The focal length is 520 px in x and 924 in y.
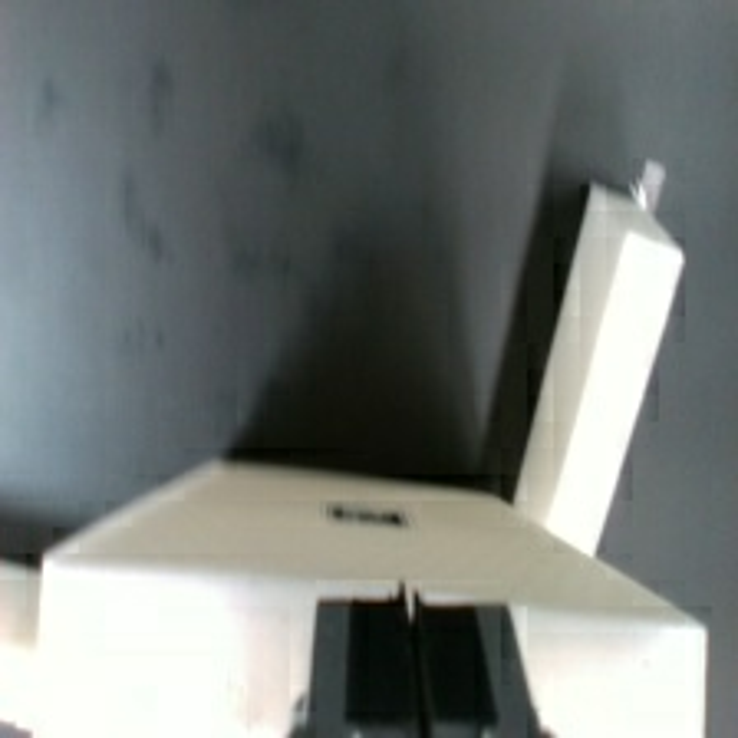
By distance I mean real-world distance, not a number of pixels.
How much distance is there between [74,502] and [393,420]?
139 mm

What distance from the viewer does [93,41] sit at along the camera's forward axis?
0.578 ft

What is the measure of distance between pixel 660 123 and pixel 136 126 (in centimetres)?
18.7

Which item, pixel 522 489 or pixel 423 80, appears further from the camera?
pixel 522 489

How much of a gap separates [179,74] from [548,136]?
5.14 inches

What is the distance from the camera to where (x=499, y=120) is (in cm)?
18.6

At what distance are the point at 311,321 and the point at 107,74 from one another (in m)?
0.085

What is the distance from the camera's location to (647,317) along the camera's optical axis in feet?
0.575

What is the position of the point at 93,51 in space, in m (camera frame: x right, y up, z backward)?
(-0.095, 0.060, -0.177)

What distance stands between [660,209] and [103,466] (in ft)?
0.757

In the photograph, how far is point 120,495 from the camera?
0.738 ft

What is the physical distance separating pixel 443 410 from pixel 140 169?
12.7 cm

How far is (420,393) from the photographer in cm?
21.6

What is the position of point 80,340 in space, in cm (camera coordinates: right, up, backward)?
(-11.5, 0.5, -20.5)

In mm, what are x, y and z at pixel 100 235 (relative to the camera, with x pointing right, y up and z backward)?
(-102, 27, -194)

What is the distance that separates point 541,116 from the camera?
18.6 cm

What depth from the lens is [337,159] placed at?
0.189m

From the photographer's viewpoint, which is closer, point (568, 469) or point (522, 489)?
point (568, 469)

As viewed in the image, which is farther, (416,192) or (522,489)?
(522,489)

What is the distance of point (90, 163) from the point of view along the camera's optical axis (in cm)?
18.7

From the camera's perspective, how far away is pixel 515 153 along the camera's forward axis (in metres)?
0.190
